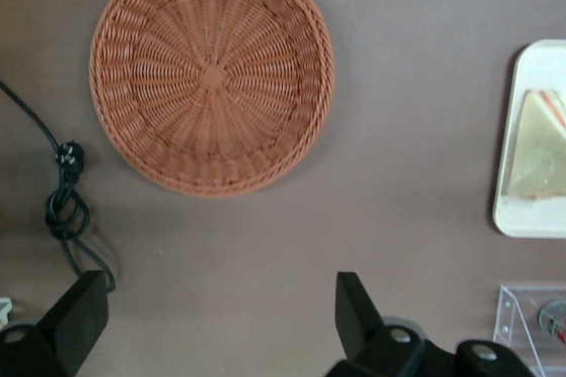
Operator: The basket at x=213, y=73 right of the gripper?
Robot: no
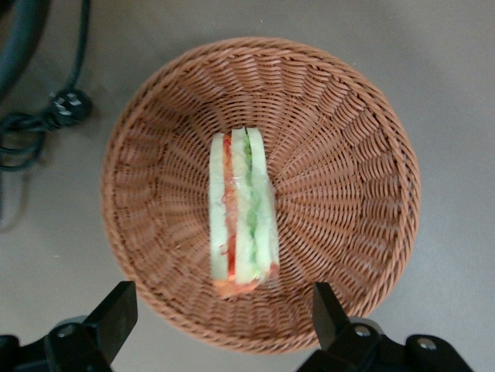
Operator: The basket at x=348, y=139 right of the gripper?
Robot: yes
